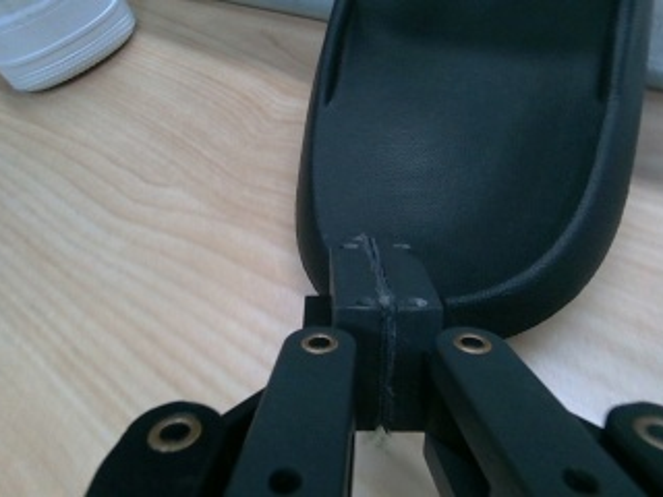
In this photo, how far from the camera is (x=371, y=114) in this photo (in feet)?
0.475

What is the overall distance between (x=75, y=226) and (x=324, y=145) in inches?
4.46

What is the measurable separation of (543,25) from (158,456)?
144 mm

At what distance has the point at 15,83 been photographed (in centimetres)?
23.8

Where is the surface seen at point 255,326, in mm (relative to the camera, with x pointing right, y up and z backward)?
(-23, -24, -140)

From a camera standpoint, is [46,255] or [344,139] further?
[46,255]

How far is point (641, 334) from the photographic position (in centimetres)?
11.3

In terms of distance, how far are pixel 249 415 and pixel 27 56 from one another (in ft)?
0.799

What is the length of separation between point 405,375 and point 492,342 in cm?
1.6

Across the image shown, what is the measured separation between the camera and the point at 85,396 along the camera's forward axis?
0.141 m

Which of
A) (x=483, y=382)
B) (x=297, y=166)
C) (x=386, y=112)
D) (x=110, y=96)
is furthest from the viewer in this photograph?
(x=110, y=96)

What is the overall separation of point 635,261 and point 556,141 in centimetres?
4.3

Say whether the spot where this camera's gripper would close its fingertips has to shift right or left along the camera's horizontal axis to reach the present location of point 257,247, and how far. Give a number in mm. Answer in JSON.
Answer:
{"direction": "left", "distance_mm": 34}

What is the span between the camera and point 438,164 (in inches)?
4.94

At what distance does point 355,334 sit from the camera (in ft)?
0.257

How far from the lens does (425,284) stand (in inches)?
3.30

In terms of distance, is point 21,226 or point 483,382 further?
point 21,226

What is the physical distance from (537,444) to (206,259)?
128 mm

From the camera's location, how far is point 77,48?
232 mm

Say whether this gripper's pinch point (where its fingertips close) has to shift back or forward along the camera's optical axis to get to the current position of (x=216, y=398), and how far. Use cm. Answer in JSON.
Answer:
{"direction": "forward", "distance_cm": 1.8}

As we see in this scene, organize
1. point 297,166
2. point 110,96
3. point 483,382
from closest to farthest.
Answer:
point 483,382, point 297,166, point 110,96

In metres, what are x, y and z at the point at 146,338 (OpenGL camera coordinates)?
(-0.061, -0.029, -0.147)

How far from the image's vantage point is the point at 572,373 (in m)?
0.112

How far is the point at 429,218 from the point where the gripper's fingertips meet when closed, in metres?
0.021

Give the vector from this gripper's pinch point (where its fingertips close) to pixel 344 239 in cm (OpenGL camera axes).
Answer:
(-0.6, 0.9, -0.2)

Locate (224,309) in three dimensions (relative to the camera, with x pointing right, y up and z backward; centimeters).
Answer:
(-3.4, -2.0, -14.6)

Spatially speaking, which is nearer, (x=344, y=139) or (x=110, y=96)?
(x=344, y=139)
